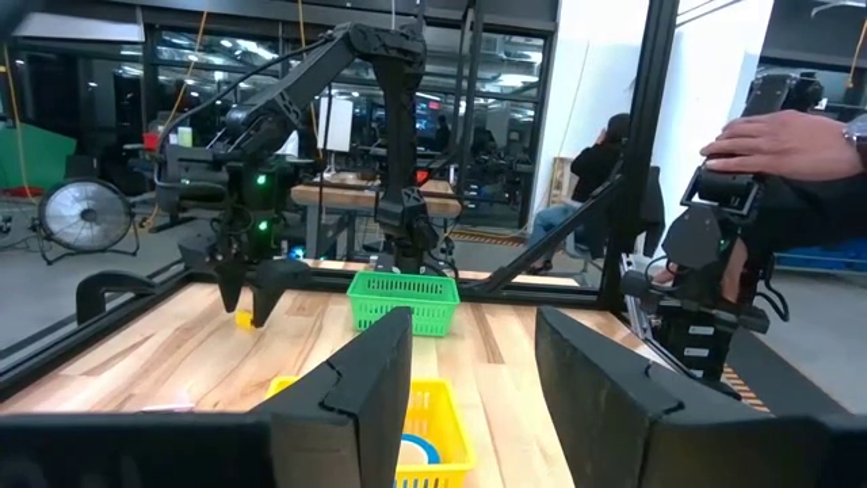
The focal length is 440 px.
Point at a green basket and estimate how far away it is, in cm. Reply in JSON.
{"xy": [404, 285], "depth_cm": 69.1}
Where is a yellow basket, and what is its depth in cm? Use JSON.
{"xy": [435, 422], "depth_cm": 38.6}
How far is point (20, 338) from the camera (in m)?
2.152
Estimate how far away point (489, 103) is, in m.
4.570
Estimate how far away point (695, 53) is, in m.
3.667
